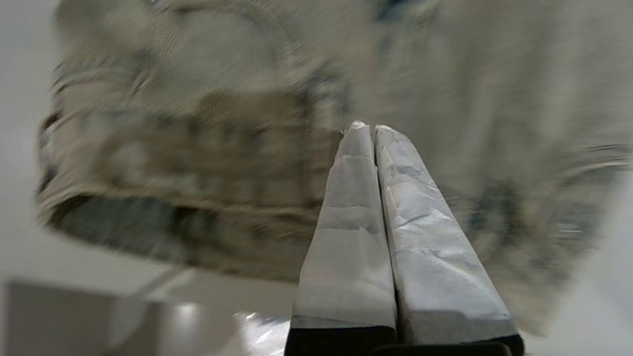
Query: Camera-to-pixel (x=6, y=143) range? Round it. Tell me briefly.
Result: The camera is 31 cm from pixel (x=6, y=143).
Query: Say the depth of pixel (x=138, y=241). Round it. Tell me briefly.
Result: About 25 cm from the camera.
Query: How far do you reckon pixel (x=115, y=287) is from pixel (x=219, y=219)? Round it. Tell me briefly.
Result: Around 10 cm.
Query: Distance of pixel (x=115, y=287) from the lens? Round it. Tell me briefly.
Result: Its depth is about 30 cm.
